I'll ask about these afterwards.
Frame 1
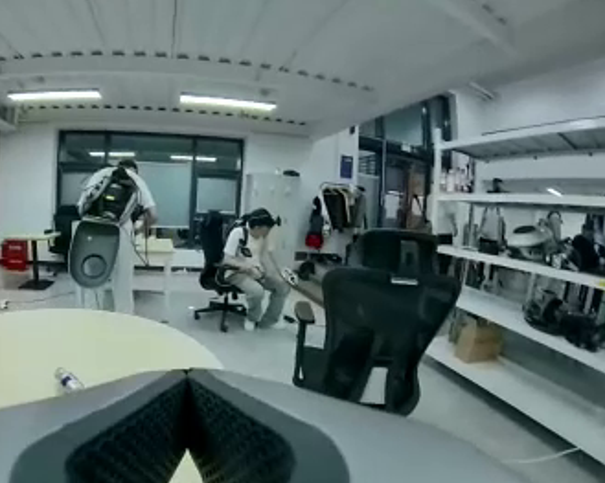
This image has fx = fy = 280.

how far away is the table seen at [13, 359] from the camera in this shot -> around 0.47 m
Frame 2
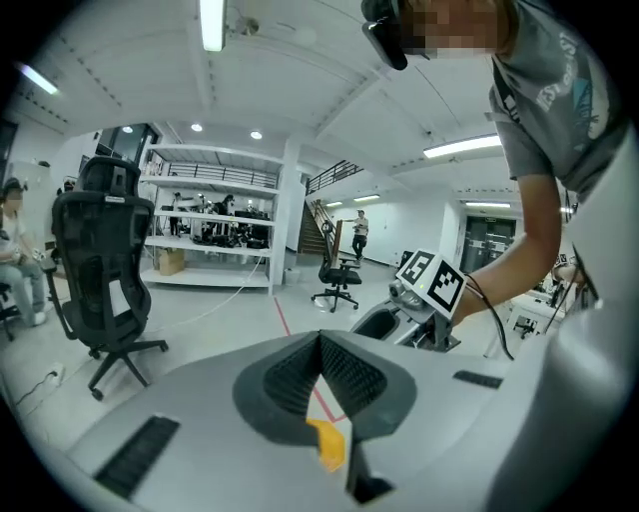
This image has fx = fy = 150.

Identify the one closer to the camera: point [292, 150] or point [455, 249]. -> point [292, 150]
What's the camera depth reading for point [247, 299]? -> around 1.87 m
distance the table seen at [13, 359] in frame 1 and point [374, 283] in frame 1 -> around 1.21 m
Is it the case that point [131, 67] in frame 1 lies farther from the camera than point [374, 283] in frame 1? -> yes
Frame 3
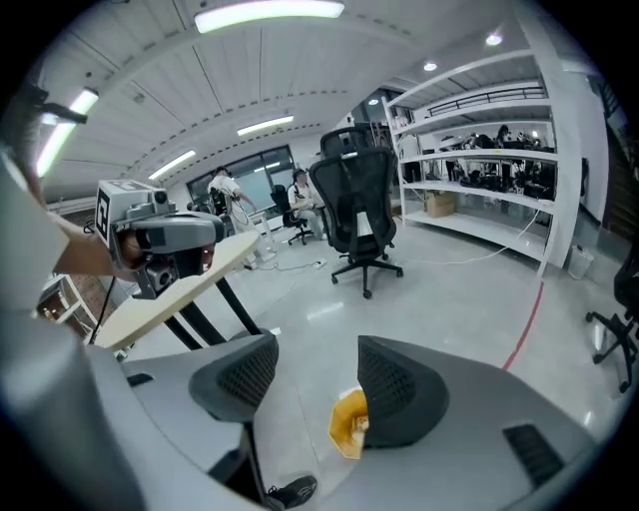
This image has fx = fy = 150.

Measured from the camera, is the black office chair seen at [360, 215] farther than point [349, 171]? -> yes
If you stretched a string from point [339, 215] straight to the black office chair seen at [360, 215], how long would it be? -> around 0.16 m
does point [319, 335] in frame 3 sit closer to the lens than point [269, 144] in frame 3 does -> yes
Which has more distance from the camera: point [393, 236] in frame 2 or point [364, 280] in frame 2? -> point [393, 236] in frame 2
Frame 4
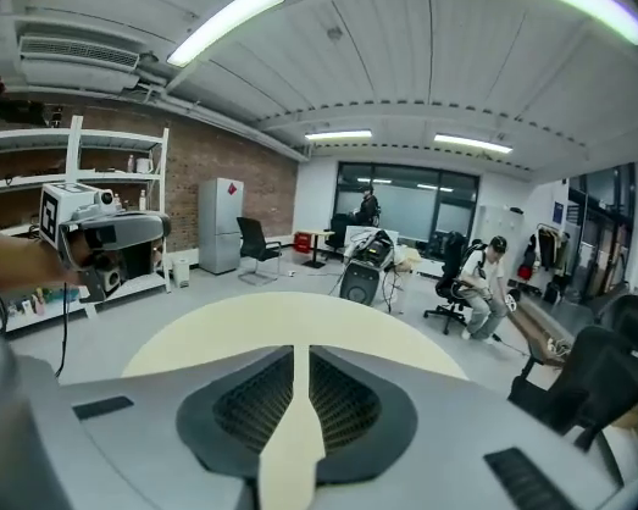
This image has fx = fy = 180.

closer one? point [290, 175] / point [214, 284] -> point [214, 284]
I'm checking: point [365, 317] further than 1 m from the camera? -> no
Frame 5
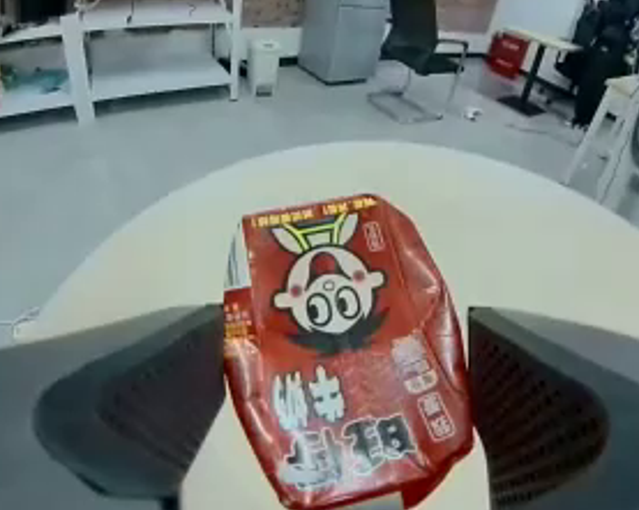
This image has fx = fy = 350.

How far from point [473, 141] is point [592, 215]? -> around 2.01 m
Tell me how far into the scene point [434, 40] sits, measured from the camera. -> around 1.88 m
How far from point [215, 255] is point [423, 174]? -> around 0.39 m
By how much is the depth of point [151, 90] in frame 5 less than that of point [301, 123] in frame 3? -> 1.63 m
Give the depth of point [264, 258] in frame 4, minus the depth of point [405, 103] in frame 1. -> -0.94 m
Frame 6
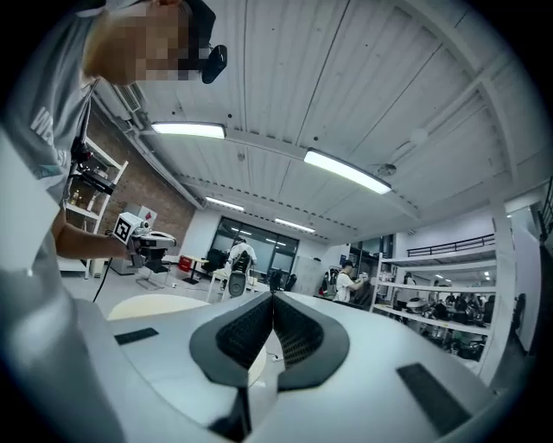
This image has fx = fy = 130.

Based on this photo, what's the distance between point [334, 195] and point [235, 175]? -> around 2.24 m
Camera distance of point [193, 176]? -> around 3.34 m
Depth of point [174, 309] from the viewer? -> around 0.79 m
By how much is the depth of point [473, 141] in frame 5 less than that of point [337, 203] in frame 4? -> 2.81 m
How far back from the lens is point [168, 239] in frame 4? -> around 2.30 m
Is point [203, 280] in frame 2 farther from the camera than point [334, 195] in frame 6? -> no
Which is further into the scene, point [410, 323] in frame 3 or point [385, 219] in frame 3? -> point [385, 219] in frame 3
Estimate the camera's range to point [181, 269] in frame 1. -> around 4.76 m
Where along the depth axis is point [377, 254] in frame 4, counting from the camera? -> around 1.66 m
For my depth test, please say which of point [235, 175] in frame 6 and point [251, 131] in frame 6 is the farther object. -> point [235, 175] in frame 6
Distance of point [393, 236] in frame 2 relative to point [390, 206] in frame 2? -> around 1.11 m
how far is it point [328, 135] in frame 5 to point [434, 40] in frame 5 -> around 0.96 m
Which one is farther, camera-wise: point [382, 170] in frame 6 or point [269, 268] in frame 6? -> point [269, 268] in frame 6
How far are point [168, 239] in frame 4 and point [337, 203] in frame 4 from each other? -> around 4.21 m
